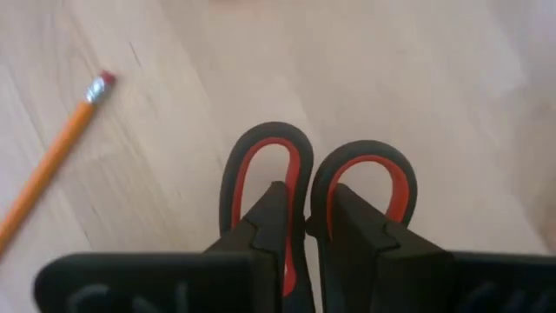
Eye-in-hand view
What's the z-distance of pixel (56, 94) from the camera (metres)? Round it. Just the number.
0.16
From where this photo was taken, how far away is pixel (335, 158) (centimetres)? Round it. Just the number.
10
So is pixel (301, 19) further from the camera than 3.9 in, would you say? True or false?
true
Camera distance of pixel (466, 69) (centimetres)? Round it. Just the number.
18
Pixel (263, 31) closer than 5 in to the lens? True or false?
false
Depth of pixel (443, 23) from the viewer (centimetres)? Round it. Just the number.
18
